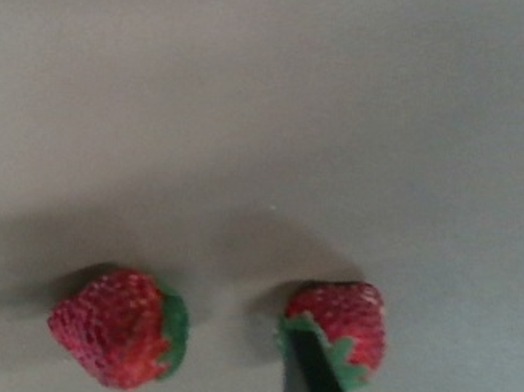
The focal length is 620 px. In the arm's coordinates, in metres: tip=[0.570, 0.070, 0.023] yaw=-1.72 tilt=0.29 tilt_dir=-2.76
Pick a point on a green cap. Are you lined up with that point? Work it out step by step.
Green cap: pixel (176, 331)
Going straight down, the gripper lands at: (135, 349)
Gap right in the image ≈ 0.012 m
Gap up in the image ≈ 0.000 m
Image right, in the arm's axes = (cos(yaw), sin(yaw)) = (cos(-1.72), sin(-1.72)) = (-0.149, -0.989)
Image up, in the arm's axes = (-sin(yaw), cos(yaw)) = (0.989, -0.149)
Move = gap right · image right + gap up · image up = 0.012 · (-0.149, -0.989) + 0.000 · (0.989, -0.149) = (-0.002, -0.012) m
Goal = tip + move = (0.570, 0.070) + (-0.002, -0.012) = (0.568, 0.058) m
Distance to move = √((-0.002)² + (-0.012)²) = 0.012 m
Lined up (within 0.02 m)? 0.012 < 0.02, so yes
